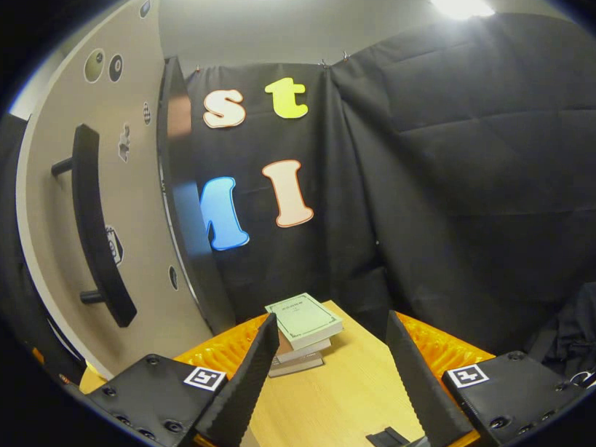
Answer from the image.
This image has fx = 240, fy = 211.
does the spot at (195,96) exceed 2 m in distance from the camera
[A] Yes [B] No
Answer:
B
does the spot at (428,303) exceed 1.6 m in distance from the camera
[A] No [B] Yes
Answer:
A
does the spot at (217,361) exceed 0.2 m in distance from the camera
[A] Yes [B] No
Answer:
B
